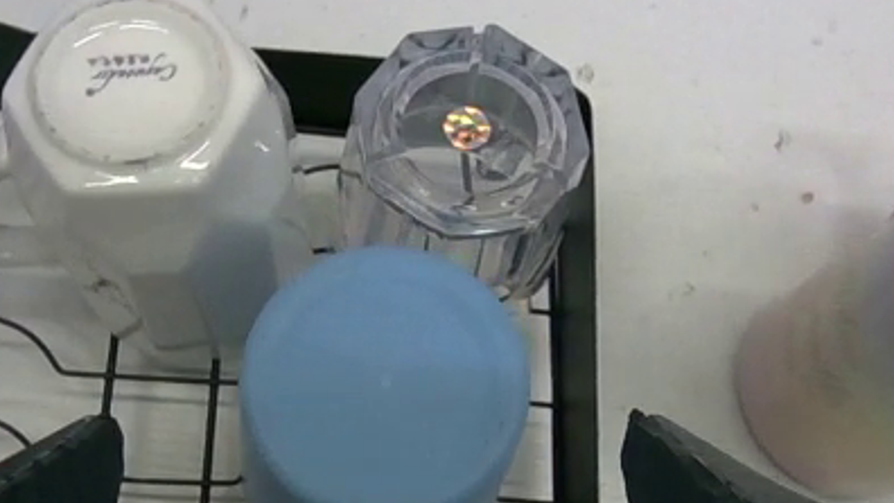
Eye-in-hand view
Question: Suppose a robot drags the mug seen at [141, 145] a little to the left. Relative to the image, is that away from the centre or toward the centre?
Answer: away from the centre

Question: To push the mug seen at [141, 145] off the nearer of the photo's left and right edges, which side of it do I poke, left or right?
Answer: right

